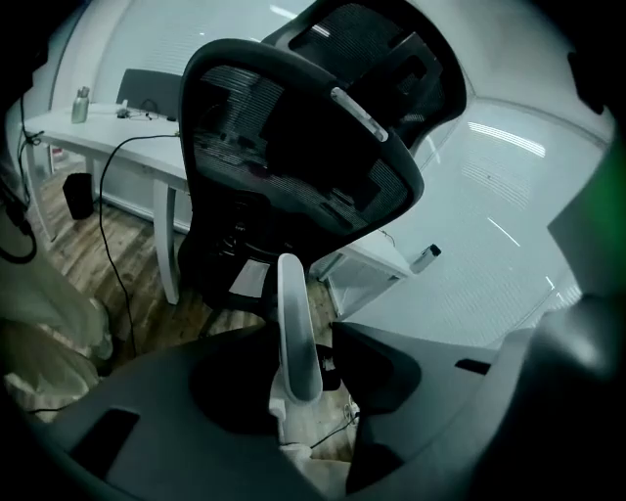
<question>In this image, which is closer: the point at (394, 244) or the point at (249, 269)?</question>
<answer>The point at (249, 269)</answer>
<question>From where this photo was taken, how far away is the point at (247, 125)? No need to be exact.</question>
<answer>7 in</answer>
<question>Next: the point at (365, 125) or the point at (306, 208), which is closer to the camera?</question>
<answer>The point at (365, 125)</answer>
